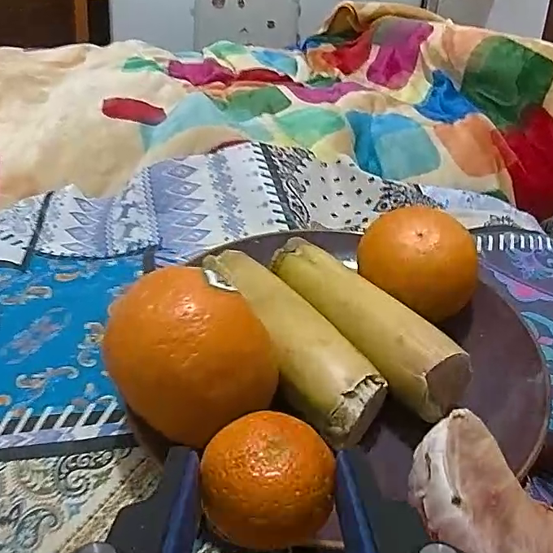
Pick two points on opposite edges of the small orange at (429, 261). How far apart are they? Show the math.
Actual size ≈ 6.1 cm
Opposite edges: (372, 222), (473, 291)
Size in the image = sqrt((473 - 372)^2 + (291 - 222)^2) = 122 px
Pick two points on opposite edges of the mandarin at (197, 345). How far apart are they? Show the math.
Actual size ≈ 5.2 cm
Opposite edges: (120, 393), (252, 312)
Size in the image = sqrt((252 - 120)^2 + (393 - 312)^2) = 155 px
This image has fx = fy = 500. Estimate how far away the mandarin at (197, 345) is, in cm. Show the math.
Distance from the camera = focal length * actual size / size in the image = 500 * 5.2 / 155 = 16.8 cm
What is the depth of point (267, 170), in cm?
43.3
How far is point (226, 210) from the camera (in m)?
0.43
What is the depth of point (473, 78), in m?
0.67
